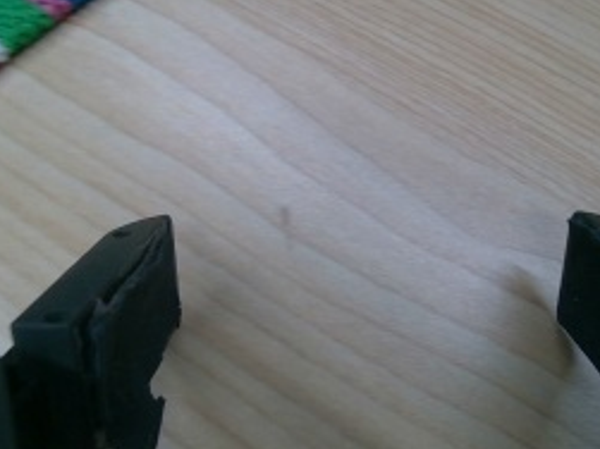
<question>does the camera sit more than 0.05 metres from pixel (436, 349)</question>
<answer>yes</answer>
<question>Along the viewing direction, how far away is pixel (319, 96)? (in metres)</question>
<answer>0.125 metres</answer>
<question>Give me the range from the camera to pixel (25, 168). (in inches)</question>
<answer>4.7 inches</answer>
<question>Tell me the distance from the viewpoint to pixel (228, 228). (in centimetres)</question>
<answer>11.3 centimetres</answer>
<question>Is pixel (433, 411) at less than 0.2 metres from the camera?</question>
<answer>yes</answer>
